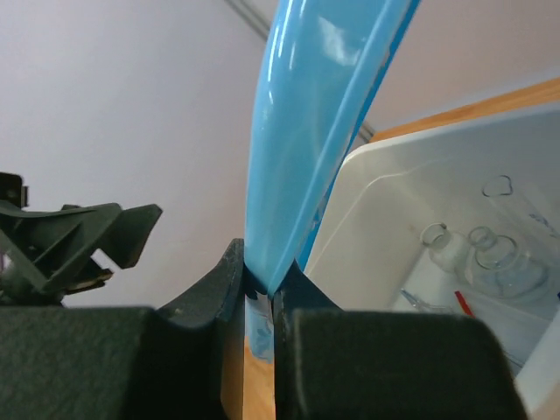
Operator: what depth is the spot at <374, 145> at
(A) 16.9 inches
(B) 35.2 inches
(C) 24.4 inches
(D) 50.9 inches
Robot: A
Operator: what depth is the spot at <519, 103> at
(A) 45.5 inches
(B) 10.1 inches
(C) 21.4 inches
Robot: C
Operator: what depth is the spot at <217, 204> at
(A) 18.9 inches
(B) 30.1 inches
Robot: B
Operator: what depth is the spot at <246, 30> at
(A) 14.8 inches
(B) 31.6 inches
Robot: B
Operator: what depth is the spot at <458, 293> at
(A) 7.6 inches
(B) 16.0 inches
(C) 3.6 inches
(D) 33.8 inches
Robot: B
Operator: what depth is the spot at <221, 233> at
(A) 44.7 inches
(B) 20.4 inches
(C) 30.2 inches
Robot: C
